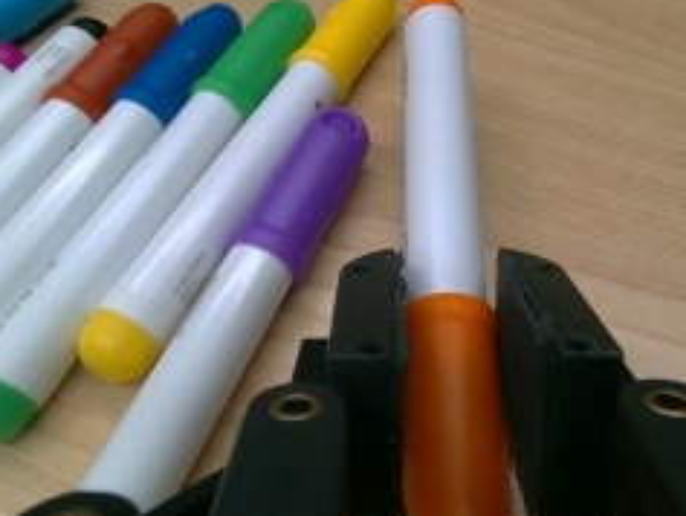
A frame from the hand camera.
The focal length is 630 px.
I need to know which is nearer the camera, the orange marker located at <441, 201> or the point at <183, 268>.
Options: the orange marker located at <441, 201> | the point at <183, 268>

the orange marker located at <441, 201>

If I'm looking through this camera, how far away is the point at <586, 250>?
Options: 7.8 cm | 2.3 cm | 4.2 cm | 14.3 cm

14.3 cm

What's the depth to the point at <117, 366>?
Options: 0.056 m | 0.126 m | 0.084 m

0.126 m

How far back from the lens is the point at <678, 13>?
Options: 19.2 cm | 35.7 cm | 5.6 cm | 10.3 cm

19.2 cm

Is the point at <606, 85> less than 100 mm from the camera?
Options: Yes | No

No

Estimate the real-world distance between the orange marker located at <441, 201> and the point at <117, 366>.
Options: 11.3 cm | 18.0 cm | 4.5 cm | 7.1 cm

7.1 cm

